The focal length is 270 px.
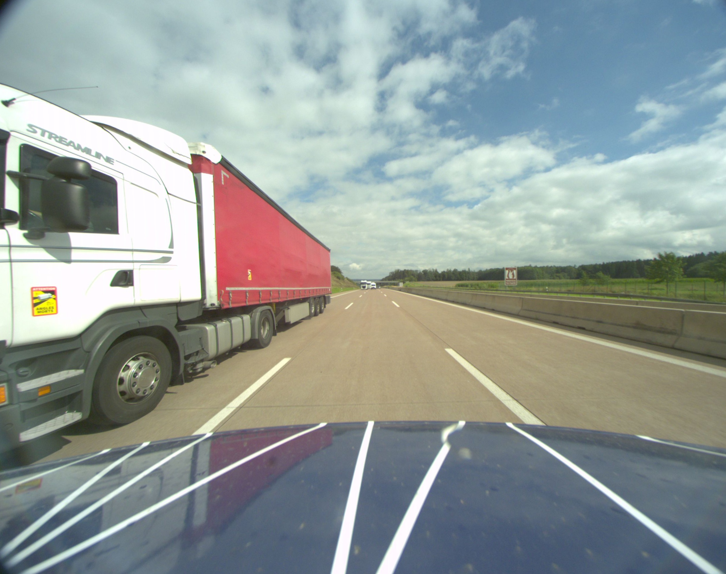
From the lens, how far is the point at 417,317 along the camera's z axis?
12.9m

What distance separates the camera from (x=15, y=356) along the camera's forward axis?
7.60 ft

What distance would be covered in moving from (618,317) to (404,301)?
682 inches

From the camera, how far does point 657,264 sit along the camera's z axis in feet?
159

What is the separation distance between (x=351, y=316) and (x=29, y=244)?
40.0ft

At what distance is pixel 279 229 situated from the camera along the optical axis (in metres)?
8.30

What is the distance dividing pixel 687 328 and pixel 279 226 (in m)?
10.00

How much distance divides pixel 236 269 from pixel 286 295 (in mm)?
3276

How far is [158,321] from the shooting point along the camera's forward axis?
3.74 meters

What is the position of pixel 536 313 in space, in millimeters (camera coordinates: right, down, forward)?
(6829, 1035, 10326)

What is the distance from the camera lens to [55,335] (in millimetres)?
2543

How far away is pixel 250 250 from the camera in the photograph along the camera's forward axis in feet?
20.8

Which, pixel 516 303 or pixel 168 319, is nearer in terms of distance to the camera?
pixel 168 319

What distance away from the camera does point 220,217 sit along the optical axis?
16.7 ft

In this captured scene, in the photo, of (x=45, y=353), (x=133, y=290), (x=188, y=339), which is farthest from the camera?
(x=188, y=339)

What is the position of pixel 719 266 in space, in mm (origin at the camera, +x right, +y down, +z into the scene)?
(59355, -3415, 42786)

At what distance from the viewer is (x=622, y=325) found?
6687mm

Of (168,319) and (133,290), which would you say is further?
(168,319)

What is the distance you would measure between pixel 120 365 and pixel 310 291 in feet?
29.3

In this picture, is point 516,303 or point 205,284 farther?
point 516,303

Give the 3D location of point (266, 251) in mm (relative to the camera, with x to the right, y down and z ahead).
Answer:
(-2524, -937, 7191)

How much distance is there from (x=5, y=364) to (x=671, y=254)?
242 ft

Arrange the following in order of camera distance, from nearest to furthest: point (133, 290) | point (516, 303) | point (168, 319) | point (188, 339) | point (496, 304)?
point (133, 290)
point (168, 319)
point (188, 339)
point (516, 303)
point (496, 304)
